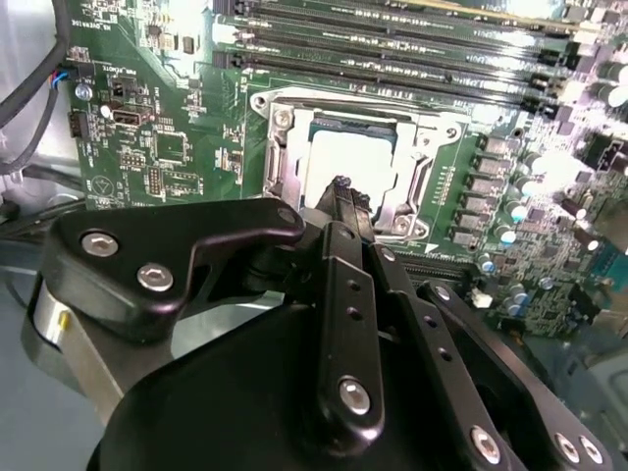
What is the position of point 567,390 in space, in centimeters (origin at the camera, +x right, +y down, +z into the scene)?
(13.6, 8.4, 20.5)

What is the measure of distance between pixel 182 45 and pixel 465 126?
0.14m

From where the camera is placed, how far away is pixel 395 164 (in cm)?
19.2

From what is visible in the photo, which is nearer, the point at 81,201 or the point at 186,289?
the point at 186,289

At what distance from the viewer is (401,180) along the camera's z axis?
19.6 cm

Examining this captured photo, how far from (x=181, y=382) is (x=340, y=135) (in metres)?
0.15

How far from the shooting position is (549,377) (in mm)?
213

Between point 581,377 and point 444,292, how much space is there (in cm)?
13.9

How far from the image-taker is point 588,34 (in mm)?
150

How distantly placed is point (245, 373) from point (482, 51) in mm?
169

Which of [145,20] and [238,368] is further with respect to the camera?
[145,20]

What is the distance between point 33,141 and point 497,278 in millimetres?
233

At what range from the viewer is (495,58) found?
0.17 metres

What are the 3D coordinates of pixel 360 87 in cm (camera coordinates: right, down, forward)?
(2.2, -6.8, 18.0)

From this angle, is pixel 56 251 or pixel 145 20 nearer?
pixel 56 251

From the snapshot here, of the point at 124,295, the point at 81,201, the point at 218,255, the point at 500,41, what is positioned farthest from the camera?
the point at 81,201

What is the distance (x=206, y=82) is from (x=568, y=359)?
243 mm

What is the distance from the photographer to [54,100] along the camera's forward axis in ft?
0.55

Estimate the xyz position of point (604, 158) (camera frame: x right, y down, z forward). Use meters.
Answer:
(0.139, -0.036, 0.183)

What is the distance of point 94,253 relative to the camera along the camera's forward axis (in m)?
0.07

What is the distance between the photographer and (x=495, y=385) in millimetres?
94

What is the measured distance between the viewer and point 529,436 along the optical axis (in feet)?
0.26

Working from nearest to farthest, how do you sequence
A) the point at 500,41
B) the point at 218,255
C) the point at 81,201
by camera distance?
the point at 218,255, the point at 500,41, the point at 81,201
